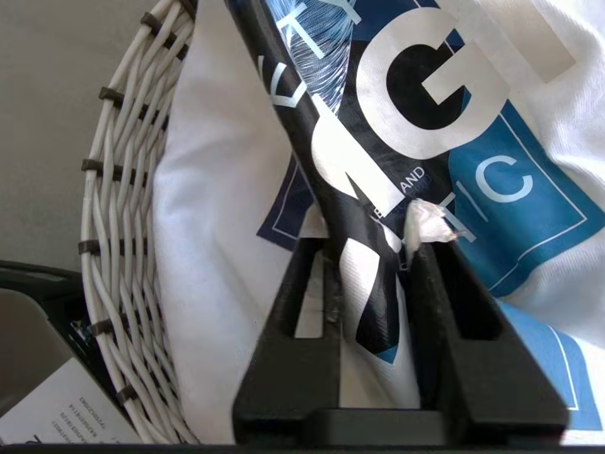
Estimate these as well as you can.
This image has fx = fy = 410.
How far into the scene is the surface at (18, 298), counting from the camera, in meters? 0.323 m
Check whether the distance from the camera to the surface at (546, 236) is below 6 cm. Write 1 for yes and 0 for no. 0
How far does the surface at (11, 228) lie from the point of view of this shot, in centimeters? 60.7 cm
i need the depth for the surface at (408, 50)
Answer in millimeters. 124 mm
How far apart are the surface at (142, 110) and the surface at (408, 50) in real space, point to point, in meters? 0.165 m
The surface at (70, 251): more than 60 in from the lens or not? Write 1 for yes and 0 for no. 0
